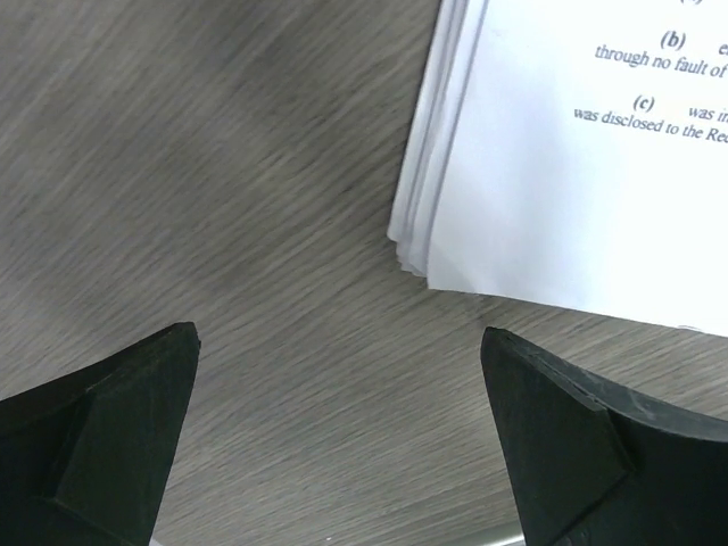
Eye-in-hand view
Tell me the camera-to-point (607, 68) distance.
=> 11.6 cm, roughly.
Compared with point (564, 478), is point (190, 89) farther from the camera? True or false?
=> True.
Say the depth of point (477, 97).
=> 12.1 cm or so.
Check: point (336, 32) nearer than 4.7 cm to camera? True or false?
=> False.
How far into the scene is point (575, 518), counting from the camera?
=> Maybe 9.1 cm.
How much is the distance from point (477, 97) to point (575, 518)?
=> About 9.4 cm.
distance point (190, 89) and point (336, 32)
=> Looks like 4.1 cm.
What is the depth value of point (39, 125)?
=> Somewhere near 13.7 cm.
